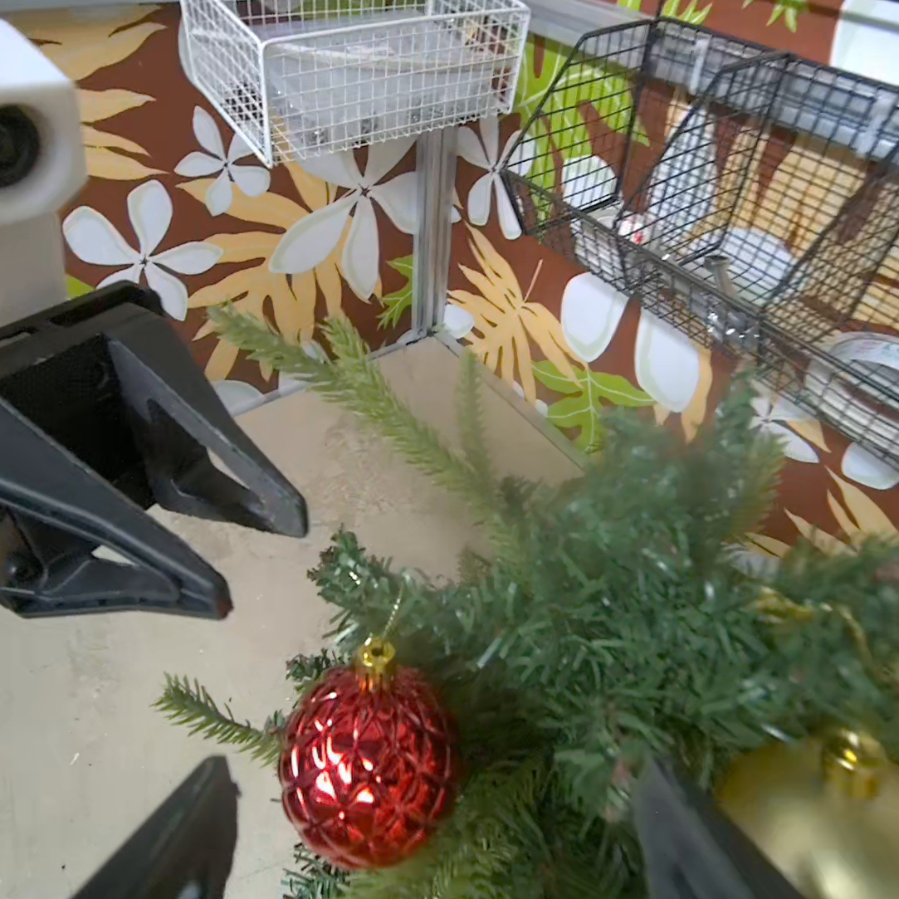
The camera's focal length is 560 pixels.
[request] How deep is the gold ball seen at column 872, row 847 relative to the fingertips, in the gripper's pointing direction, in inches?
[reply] 0.4 inches
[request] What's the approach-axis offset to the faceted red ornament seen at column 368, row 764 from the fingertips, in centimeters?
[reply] 3.9 centimeters
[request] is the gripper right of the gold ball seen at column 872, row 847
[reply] No
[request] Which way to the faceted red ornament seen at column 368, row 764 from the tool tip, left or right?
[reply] Left
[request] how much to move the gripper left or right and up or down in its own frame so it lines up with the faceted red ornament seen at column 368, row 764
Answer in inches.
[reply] Left 0.7 inches and down 1.8 inches
